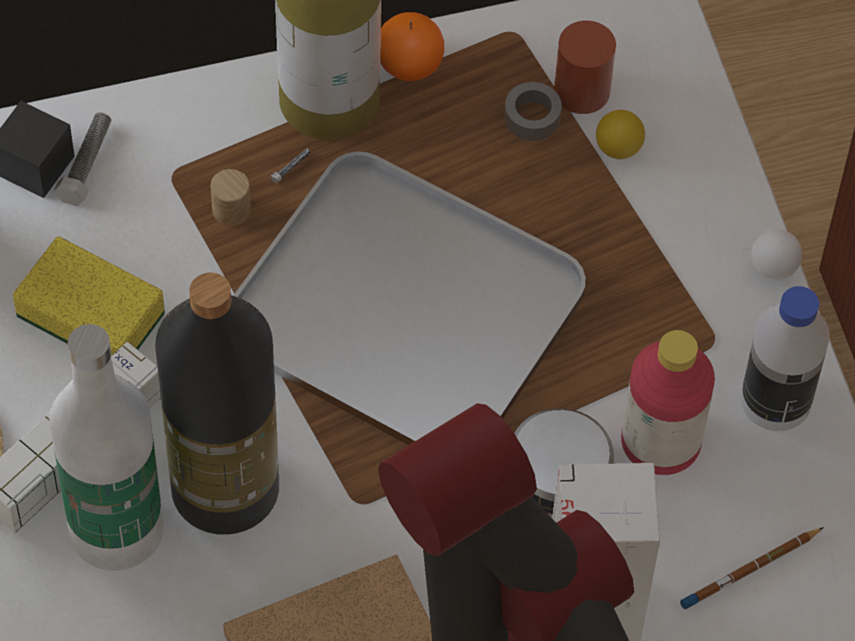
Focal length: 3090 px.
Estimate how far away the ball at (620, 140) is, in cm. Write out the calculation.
Real size ≈ 4.2 cm
Edge pixels: (620, 109), (620, 158)
Size in the image = 158 - 109 = 49 px
Distance from the camera = focal length · real size / size in the image = 3090 · 4.2 / 49 = 264.9 cm
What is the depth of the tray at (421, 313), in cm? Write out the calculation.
Real size ≈ 25.1 cm
Edge pixels: (277, 236), (532, 373)
Size in the image = √((532 - 277)² + (373 - 236)²) = 289 px
Distance from the camera = focal length · real size / size in the image = 3090 · 25.1 / 289 = 268.4 cm
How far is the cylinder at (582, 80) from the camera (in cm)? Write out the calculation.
Real size ≈ 8.4 cm
Edge pixels: (578, 113), (590, 21)
Size in the image = √((590 - 578)² + (113 - 21)²) = 93 px
Distance from the camera = focal length · real size / size in the image = 3090 · 8.4 / 93 = 279.1 cm
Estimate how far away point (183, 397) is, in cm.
230.1
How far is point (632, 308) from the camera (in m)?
2.600
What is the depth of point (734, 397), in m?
2.561
